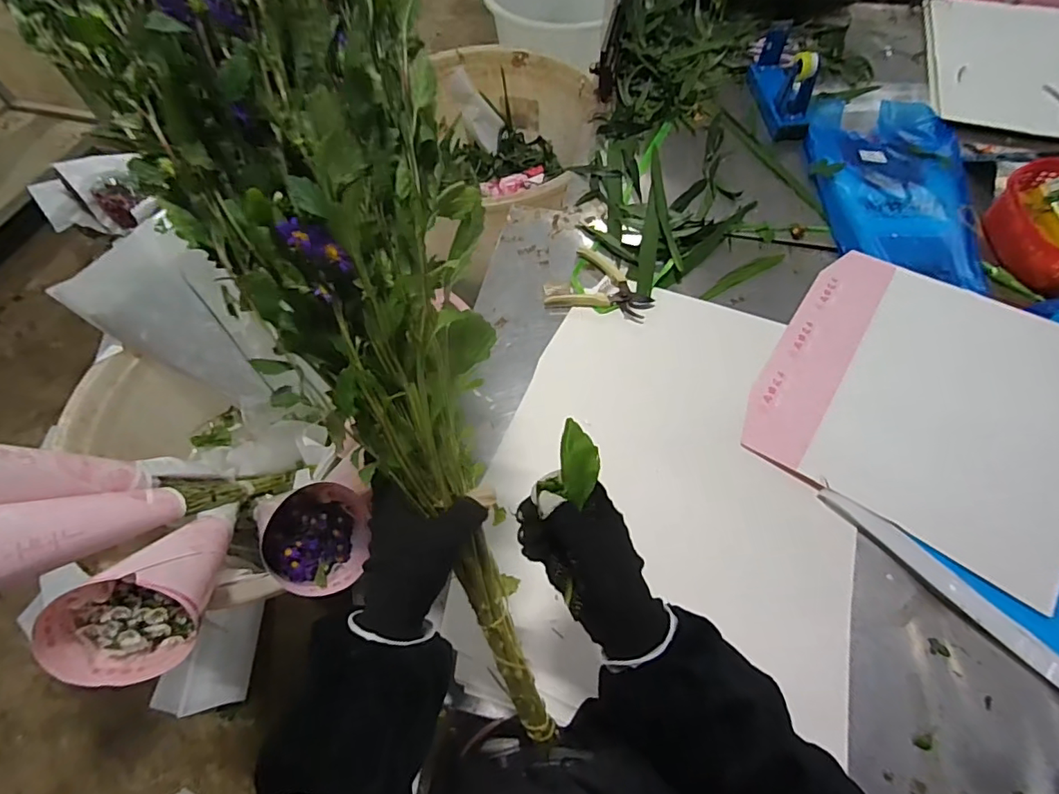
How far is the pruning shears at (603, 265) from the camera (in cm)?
82.3
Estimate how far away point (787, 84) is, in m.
0.968
